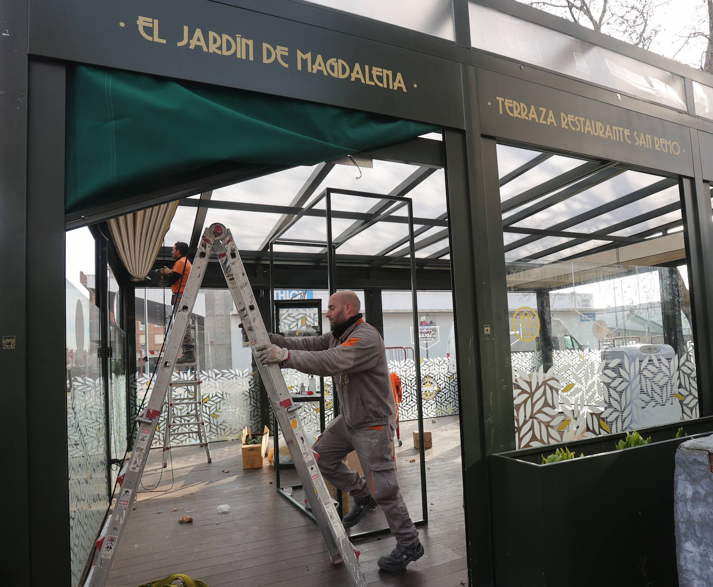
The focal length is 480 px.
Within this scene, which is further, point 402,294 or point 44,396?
point 402,294

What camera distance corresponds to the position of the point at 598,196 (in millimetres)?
4156

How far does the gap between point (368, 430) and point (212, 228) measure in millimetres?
1664

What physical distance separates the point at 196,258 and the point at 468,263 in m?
1.57

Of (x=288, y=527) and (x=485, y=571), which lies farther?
(x=288, y=527)

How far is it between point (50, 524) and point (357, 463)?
315cm

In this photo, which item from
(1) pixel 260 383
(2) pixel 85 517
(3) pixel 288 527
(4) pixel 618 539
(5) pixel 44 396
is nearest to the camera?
(5) pixel 44 396

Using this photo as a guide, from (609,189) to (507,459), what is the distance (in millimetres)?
2670

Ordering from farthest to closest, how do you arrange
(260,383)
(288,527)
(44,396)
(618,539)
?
(260,383), (288,527), (618,539), (44,396)

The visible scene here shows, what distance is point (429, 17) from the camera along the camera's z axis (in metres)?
3.01

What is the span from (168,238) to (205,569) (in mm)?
4109

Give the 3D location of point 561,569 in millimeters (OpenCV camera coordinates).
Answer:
(1015, 1365, 2383)

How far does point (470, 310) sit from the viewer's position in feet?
9.48

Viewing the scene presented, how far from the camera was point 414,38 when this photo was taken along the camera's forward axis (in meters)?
2.90

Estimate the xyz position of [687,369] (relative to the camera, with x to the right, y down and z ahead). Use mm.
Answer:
(2758, 634, 4008)

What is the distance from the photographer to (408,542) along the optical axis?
10.2 feet

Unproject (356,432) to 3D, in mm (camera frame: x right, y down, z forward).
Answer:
(-2, 951, 3281)

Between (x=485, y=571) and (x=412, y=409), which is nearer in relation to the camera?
(x=485, y=571)

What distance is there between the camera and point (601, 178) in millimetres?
3947

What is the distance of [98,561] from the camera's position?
2055 millimetres

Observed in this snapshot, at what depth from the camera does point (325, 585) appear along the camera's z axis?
2.92 metres

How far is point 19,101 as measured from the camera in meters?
1.93

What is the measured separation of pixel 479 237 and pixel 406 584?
2.16 meters
